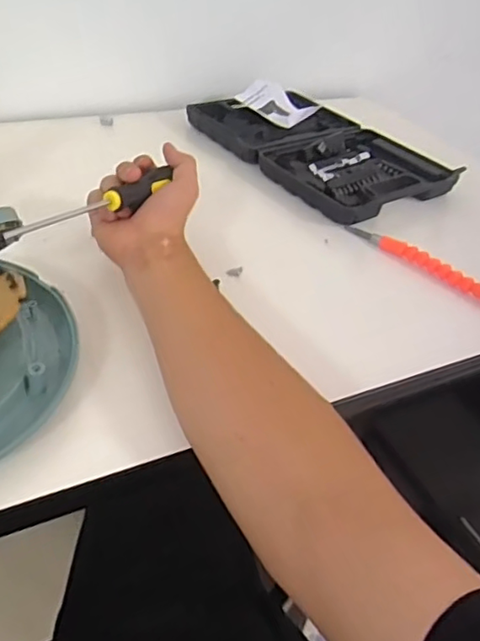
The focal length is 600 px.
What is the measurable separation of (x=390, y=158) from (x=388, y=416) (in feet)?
1.234

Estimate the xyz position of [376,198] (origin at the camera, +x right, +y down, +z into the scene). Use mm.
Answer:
(154, -141, 682)

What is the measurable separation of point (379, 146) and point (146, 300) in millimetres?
476

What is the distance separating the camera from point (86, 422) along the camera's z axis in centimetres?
44.3

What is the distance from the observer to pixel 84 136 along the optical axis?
2.587ft

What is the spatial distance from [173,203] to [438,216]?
0.405 meters

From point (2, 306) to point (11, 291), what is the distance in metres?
0.031

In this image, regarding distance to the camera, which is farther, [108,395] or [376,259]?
[376,259]

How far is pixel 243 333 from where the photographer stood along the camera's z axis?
1.465 feet

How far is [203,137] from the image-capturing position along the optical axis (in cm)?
81.5

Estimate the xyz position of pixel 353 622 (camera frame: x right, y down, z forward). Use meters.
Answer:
(0.053, 0.140, 0.316)

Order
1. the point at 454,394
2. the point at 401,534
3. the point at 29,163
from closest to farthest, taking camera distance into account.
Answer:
the point at 401,534 → the point at 29,163 → the point at 454,394

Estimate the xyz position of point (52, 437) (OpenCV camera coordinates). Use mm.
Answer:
(-131, 79, 433)

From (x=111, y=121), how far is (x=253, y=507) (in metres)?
0.625

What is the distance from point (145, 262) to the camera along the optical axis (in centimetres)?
50.0

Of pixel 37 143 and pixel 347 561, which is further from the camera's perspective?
pixel 37 143

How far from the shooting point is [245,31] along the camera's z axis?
1.017 meters

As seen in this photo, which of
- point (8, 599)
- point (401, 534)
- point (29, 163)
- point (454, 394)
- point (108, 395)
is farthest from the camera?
point (8, 599)

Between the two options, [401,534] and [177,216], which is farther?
[177,216]

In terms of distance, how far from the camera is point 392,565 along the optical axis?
1.043 feet

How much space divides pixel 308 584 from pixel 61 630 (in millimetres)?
317

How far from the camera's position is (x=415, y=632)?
0.298 m

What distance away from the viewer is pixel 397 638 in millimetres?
301
